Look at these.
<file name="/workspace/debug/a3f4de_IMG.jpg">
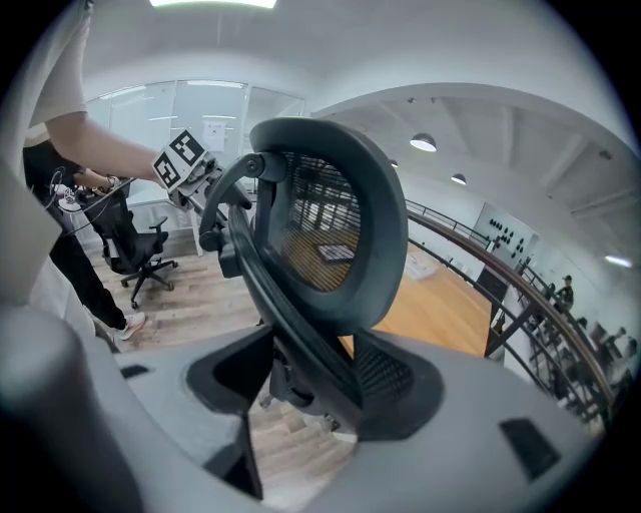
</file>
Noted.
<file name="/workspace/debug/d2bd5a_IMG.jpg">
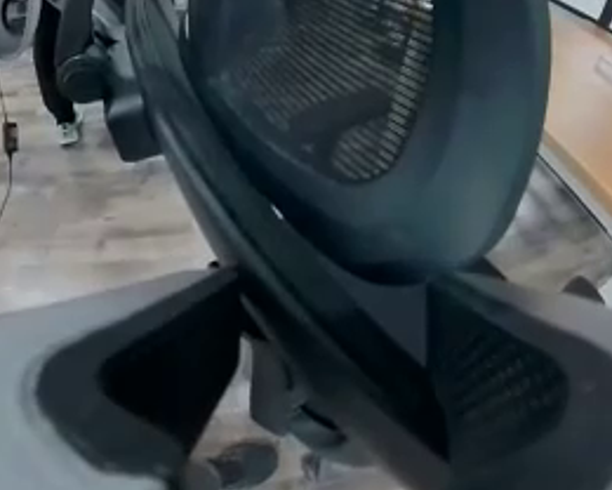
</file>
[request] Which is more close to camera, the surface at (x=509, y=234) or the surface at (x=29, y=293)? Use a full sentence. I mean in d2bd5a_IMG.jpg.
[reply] Looking at the surface at (x=509, y=234) and the surface at (x=29, y=293), the camera sits closer to the surface at (x=29, y=293).
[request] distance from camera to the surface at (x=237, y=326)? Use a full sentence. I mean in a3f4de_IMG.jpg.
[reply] Looking through the camera, the surface at (x=237, y=326) is about 1.11m away.
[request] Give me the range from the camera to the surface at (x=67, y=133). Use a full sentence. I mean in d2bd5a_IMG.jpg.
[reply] The z-distance from the camera to the surface at (x=67, y=133) is 1.47m.
